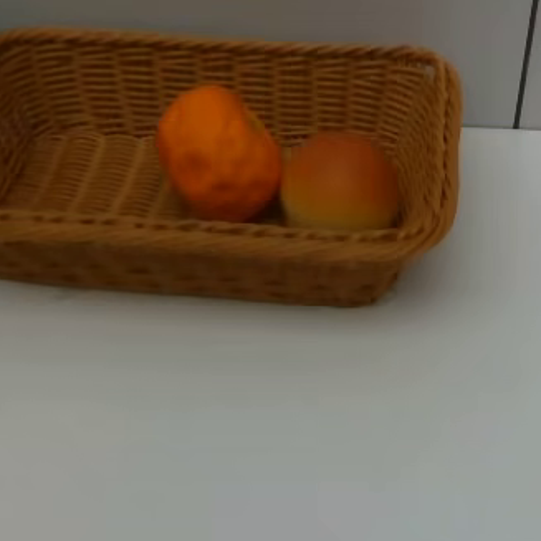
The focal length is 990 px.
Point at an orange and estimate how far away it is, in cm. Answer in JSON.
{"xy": [220, 157], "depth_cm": 52.7}
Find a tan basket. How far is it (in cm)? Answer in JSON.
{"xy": [28, 166], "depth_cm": 62.4}
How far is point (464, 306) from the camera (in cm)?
54.5
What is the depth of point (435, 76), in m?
0.585
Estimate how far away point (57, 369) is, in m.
0.518
